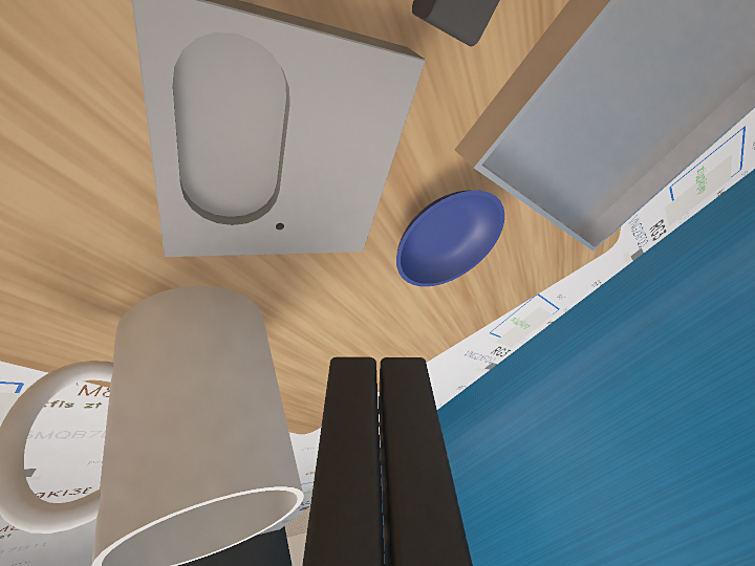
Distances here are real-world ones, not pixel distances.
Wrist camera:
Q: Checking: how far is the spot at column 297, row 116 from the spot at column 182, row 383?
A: 0.127m
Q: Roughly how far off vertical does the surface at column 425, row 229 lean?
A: 90°
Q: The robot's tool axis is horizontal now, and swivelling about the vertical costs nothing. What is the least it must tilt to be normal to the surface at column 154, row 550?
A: 0°
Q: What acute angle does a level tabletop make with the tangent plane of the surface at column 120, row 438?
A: 90°
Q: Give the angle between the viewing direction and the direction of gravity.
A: 52°
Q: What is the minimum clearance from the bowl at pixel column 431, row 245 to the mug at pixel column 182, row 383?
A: 0.093m
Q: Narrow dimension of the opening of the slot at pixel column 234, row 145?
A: 0.039m
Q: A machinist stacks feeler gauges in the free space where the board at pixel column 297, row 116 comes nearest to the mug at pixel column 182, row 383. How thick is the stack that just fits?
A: 0.037m
